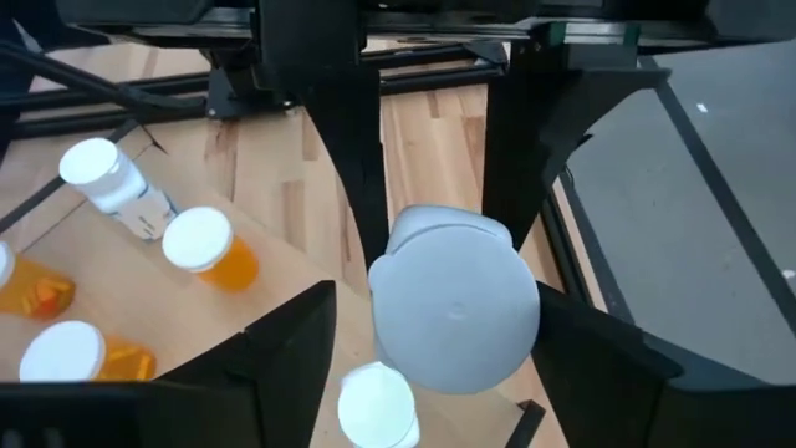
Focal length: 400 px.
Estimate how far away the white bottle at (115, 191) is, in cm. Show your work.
Actual size: about 3.8 cm
Endpoints: (101, 209), (136, 167)
Size in the image = sqrt((136 - 101)^2 + (209 - 167)^2) = 55 px
Distance = focal length * actual size / size in the image = 400 * 3.8 / 55 = 27.6 cm
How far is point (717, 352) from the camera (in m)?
1.21
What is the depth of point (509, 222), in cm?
13.2
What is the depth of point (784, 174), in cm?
147.4
